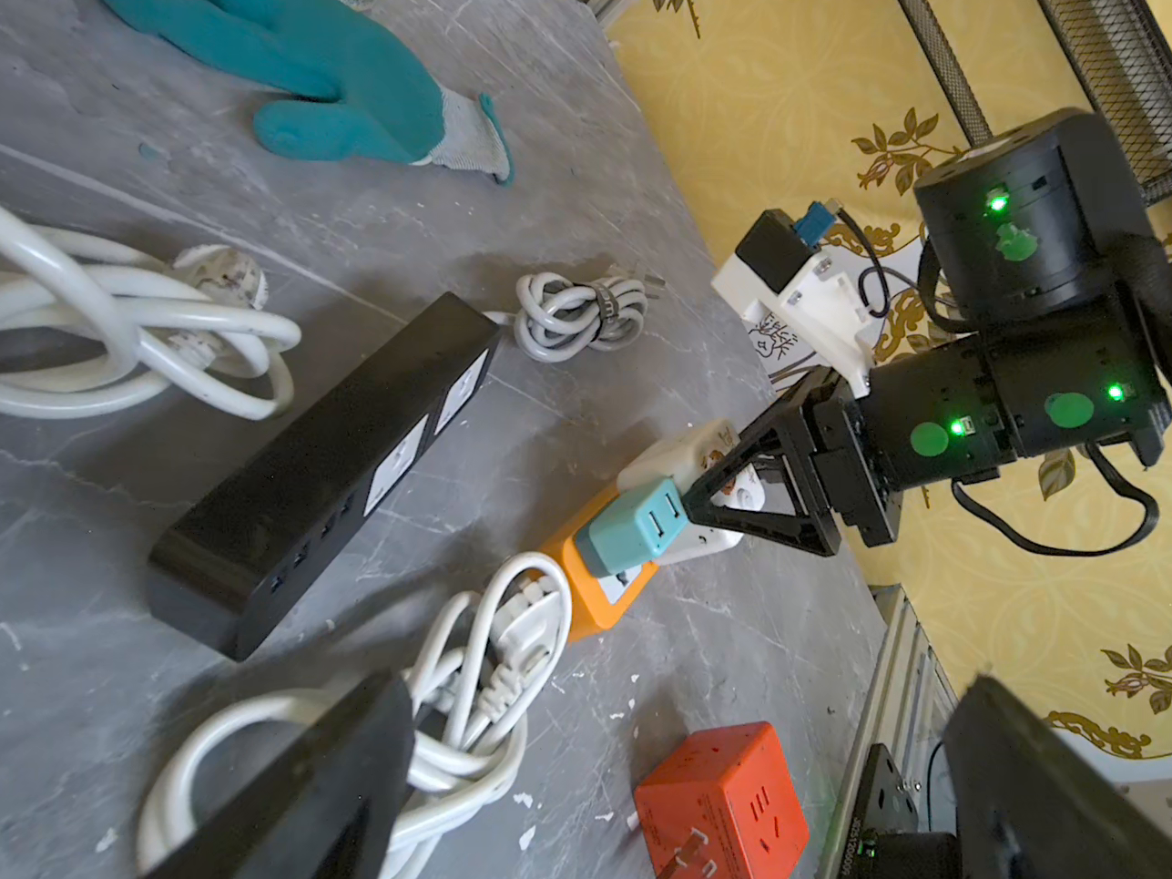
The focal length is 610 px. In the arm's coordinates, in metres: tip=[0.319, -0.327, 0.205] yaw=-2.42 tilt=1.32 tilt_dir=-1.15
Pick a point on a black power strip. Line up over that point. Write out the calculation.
Black power strip: pixel (238, 559)
Going straight down, the gripper lands at: (199, 816)
Offset right in the image ≈ -0.032 m, after correcting for the viewing angle (in raw pixels, the point is right of the landing spot)
Offset up in the image ≈ 0.052 m
Image right, in the arm's axes = (cos(yaw), sin(yaw)) = (cos(-2.42), sin(-2.42)) = (-0.751, -0.661)
Image up, in the arm's axes = (-sin(yaw), cos(yaw)) = (0.661, -0.751)
Move = offset right · image right + offset up · image up = -0.032 · (-0.751, -0.661) + 0.052 · (0.661, -0.751) = (0.058, -0.018) m
New position = tip + move = (0.319, -0.327) + (0.058, -0.018) = (0.377, -0.345) m
Distance to move = √(0.058² + (-0.018)²) = 0.061 m
Lined up already (within 0.02 m)? 0.061 ≥ 0.02, so no
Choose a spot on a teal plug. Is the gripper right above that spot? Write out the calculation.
Teal plug: pixel (639, 526)
Going straight down, the gripper lands at: (199, 816)
Offset right in the image ≈ 0.114 m
Offset up in the image ≈ 0.111 m
Image right, in the arm's axes = (cos(yaw), sin(yaw)) = (cos(-2.42), sin(-2.42)) = (-0.751, -0.661)
Image up, in the arm's axes = (-sin(yaw), cos(yaw)) = (0.661, -0.751)
Move = offset right · image right + offset up · image up = 0.114 · (-0.751, -0.661) + 0.111 · (0.661, -0.751) = (-0.012, -0.159) m
New position = tip + move = (0.319, -0.327) + (-0.012, -0.159) = (0.307, -0.486) m
Distance to move = √((-0.012)² + (-0.159)²) = 0.159 m
Lined up (within 0.02 m)? 0.159 ≥ 0.02, so no
